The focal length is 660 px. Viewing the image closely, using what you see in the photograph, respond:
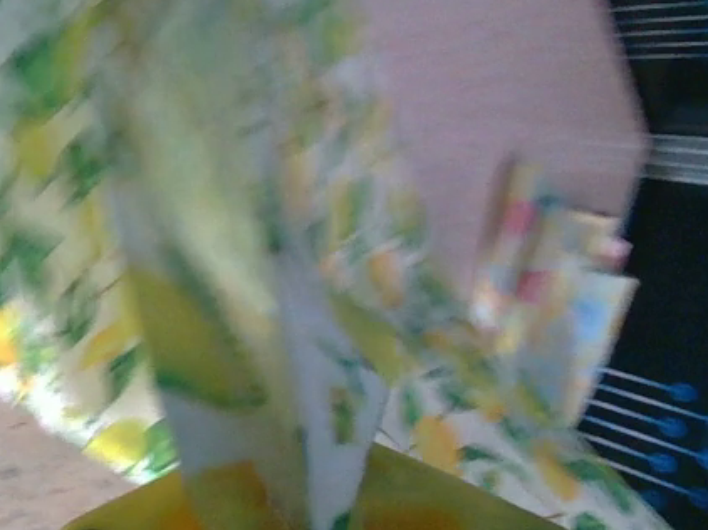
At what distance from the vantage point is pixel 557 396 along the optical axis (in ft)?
1.862

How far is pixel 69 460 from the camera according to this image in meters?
0.228

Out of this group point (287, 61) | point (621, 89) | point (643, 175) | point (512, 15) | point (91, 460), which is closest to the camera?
point (91, 460)

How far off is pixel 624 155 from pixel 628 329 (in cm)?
19.2

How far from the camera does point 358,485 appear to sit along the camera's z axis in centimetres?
7.5

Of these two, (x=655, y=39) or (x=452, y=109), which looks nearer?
(x=452, y=109)

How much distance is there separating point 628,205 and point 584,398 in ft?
0.794

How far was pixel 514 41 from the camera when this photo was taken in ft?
1.440

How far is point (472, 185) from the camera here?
0.430 m

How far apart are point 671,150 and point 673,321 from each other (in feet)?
0.626

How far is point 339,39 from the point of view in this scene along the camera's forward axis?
0.968 ft

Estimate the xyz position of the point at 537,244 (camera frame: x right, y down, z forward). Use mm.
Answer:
(129, -15, 474)

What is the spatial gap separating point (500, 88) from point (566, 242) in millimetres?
144

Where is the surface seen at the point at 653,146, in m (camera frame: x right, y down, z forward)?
(0.338, -0.135, 0.759)

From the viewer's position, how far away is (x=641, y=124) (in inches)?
28.16

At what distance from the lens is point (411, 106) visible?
0.355 metres

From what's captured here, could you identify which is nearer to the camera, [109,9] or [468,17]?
[109,9]

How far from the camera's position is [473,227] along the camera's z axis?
44.5 centimetres

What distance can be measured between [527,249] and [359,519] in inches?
16.49

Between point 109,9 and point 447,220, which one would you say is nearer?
point 109,9

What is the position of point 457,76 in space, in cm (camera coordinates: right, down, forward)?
(6.1, -11.2, 38.8)

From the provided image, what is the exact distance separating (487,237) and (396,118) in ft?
0.491

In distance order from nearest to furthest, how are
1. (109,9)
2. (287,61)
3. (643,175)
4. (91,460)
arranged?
(109,9) < (91,460) < (287,61) < (643,175)
